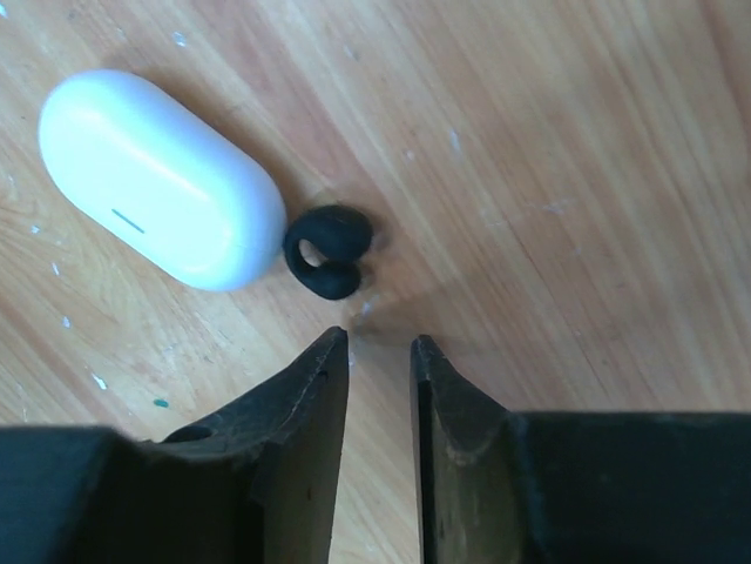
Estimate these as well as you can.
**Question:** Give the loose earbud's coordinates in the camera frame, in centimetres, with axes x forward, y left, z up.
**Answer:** (12.9, 1.7, 0.8)

